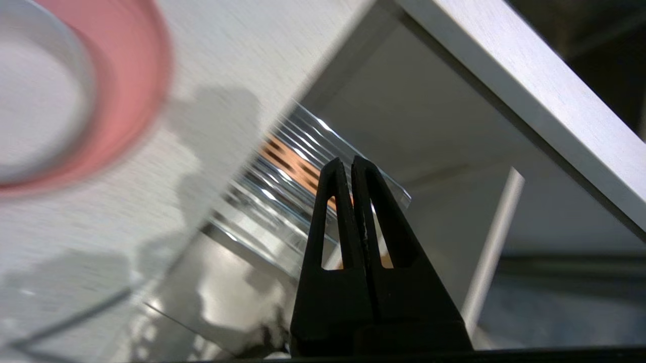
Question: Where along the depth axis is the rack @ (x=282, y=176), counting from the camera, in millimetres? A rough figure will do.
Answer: Somewhere near 661 mm.

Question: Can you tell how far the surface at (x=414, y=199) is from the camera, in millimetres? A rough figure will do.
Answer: Roughly 808 mm from the viewpoint.

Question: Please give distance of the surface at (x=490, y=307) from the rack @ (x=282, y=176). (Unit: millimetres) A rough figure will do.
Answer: About 715 mm apart.

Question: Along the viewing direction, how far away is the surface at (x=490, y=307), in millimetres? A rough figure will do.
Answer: 921 mm.

